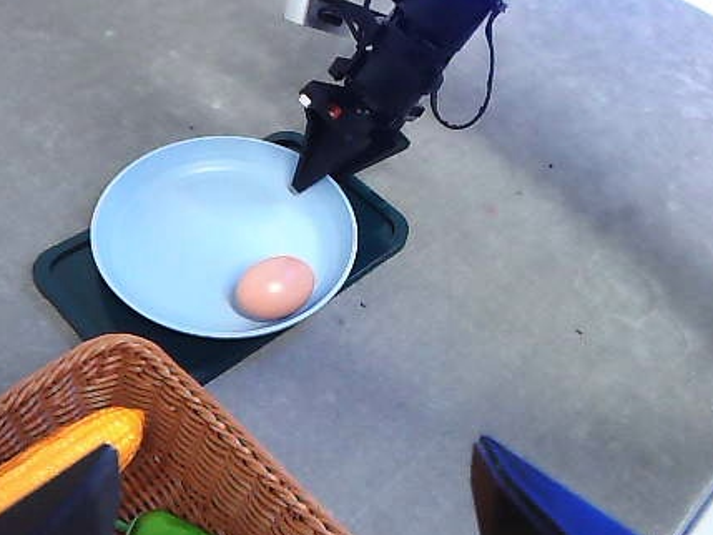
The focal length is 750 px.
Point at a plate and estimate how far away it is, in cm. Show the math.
Pixel: (203, 208)
Edge pixels: (90, 237), (356, 237)
Apparent span = 356 - 90 = 266 px
True span ≈ 20.3 cm
Depth = focal length · true span / apparent span = 750 · 20.3 / 266 = 57.2 cm
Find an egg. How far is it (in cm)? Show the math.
Pixel: (276, 286)
Edge pixels: (235, 288), (313, 288)
Apparent span = 313 - 235 = 78 px
True span ≈ 5.6 cm
Depth = focal length · true span / apparent span = 750 · 5.6 / 78 = 53.8 cm
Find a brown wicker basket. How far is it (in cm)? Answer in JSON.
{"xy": [203, 469], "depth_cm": 45.3}
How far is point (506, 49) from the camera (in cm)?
82.3
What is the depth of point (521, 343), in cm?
57.5
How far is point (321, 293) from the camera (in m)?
0.558
